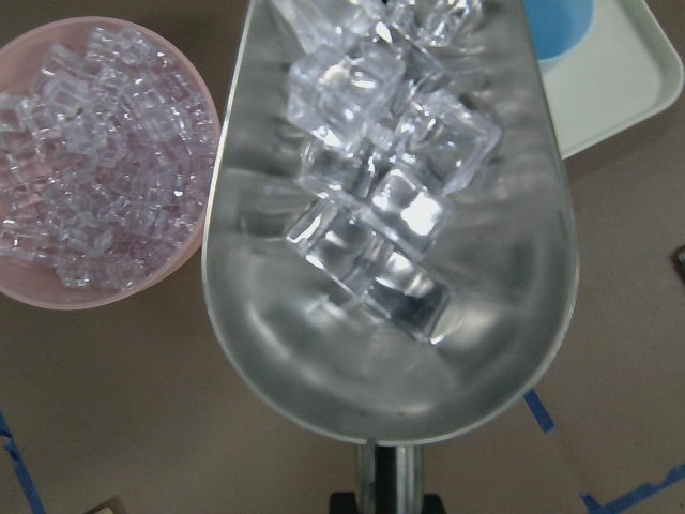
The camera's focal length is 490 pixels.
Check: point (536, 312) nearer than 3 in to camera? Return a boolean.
false

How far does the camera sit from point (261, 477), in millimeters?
396 mm

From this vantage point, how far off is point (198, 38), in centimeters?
43.4 cm

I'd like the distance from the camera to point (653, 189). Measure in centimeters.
39.1 cm

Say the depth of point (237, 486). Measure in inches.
15.6 in

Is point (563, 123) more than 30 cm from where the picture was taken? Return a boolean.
true

